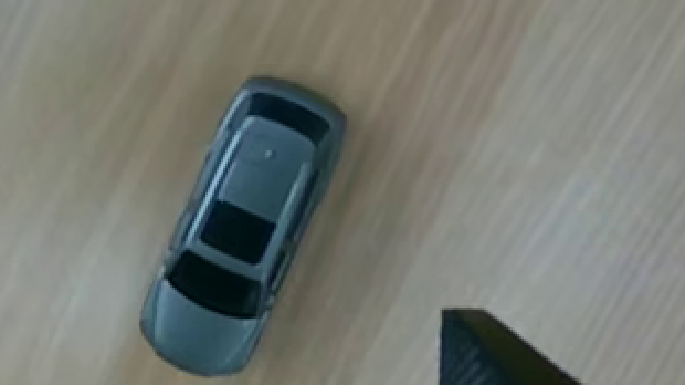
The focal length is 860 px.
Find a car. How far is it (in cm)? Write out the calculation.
Location: (261, 184)
Opposite edges: (183, 367), (302, 88)
Span in the image = √((302 - 183)² + (367 - 88)²) = 303 px
Physical span ≈ 6.8 cm
Depth = focal length × physical span / span in the image = 860 × 6.8 / 303 = 19.3 cm
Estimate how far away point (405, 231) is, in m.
0.20
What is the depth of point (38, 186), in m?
0.20
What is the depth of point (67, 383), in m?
0.21
